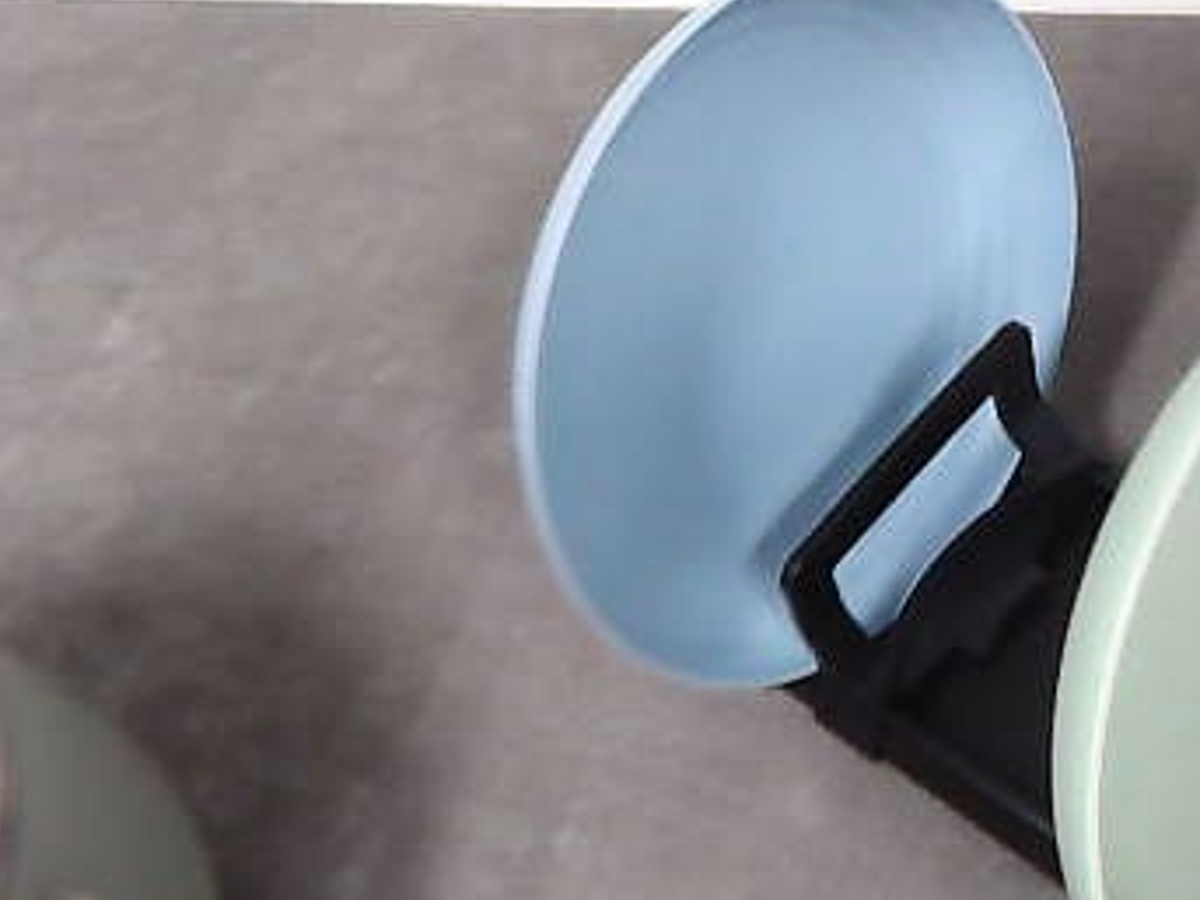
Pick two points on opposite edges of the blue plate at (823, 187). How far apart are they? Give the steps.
True size ≈ 19.3 cm
Opposite edges: (560, 570), (1009, 15)
Size in the image = √((1009 − 560)² + (570 − 15)²) = 714 px
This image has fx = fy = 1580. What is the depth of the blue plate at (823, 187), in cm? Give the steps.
Depth = focal length × true size / size in the image = 1580 × 19.3 / 714 = 42.7 cm
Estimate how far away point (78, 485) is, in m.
0.63
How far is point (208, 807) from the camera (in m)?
0.53
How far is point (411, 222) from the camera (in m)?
0.66
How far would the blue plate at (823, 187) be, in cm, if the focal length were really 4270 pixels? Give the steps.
Depth = focal length × true size / size in the image = 4270 × 19.3 / 714 = 115.4 cm
